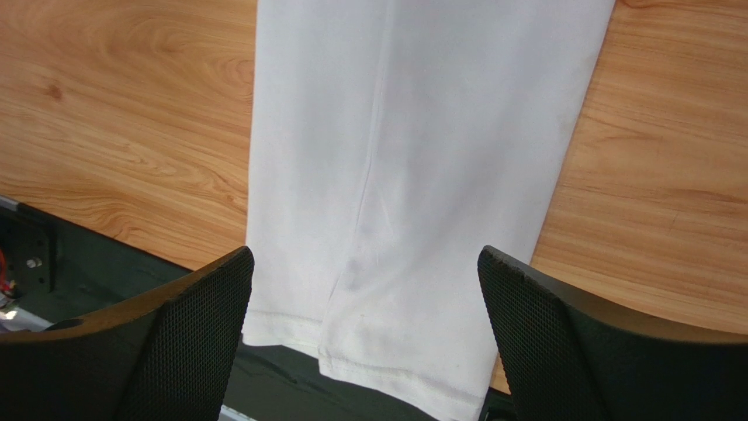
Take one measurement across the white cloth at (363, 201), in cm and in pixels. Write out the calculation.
True size ≈ 20.6 cm
Opposite edges: (249, 195), (545, 211)
Size in the image = sqrt((545 - 249)^2 + (211 - 195)^2) = 296 px
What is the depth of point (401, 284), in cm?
26.6
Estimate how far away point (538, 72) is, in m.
0.212
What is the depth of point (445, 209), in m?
0.245
